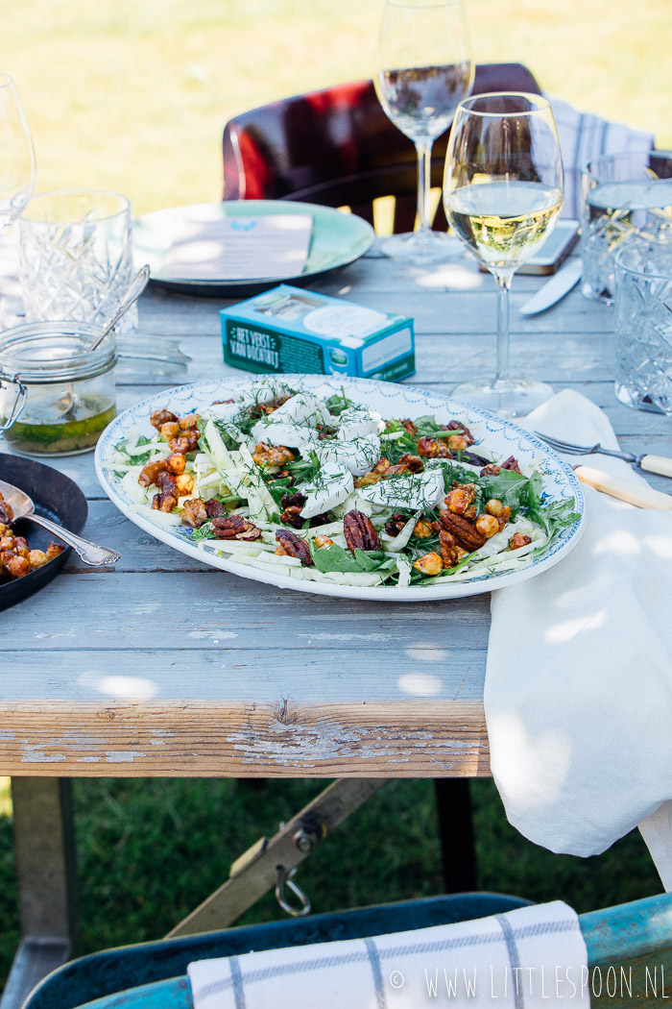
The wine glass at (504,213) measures 7.3 cm across.
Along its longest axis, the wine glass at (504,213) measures 21.2 cm.
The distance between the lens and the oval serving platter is 103.4 cm.
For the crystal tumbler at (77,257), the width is 8.3 cm.
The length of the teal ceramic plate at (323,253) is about 20.3 cm.
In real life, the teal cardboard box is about 13.6 cm long.
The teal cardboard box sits 109.9 cm from the camera.
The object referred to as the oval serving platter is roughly 30.3 cm long.
